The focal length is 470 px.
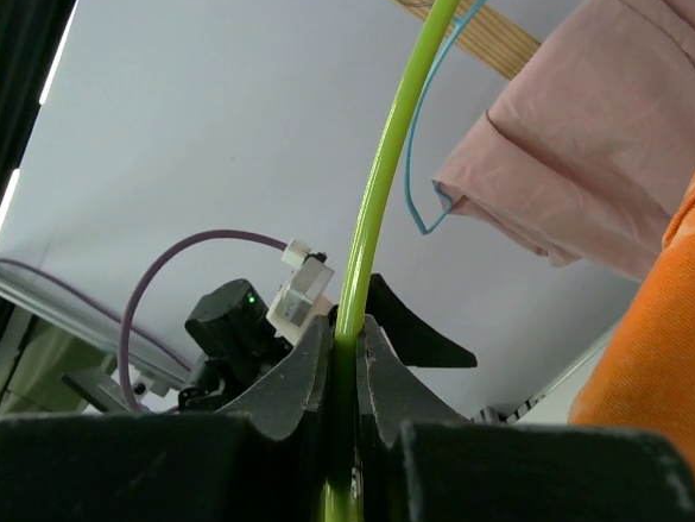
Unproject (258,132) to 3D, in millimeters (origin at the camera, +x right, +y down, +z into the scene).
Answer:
(-133, -192, 696)

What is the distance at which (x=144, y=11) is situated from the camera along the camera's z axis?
0.633 m

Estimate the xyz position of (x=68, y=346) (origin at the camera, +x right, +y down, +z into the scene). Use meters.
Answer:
(-2.380, 0.729, 3.987)

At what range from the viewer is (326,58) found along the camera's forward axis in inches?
25.26

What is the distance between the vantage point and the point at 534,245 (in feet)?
1.845

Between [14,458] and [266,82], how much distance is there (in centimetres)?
68.9

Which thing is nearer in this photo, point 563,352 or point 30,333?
point 563,352

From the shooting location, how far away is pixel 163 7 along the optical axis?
0.630m

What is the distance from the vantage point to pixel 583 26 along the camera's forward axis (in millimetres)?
397

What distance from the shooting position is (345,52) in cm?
63.7

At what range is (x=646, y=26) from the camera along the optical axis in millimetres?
377

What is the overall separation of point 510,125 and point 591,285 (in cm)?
43.8

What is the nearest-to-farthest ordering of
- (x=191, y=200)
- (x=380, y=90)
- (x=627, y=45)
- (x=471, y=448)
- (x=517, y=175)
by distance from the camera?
(x=471, y=448) → (x=627, y=45) → (x=517, y=175) → (x=380, y=90) → (x=191, y=200)

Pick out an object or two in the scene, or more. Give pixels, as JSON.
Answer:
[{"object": "orange cloth", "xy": [677, 325]}]

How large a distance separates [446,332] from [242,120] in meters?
0.496

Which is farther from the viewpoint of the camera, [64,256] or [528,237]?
[64,256]

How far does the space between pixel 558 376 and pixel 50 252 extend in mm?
925

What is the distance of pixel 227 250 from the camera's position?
2.587 feet
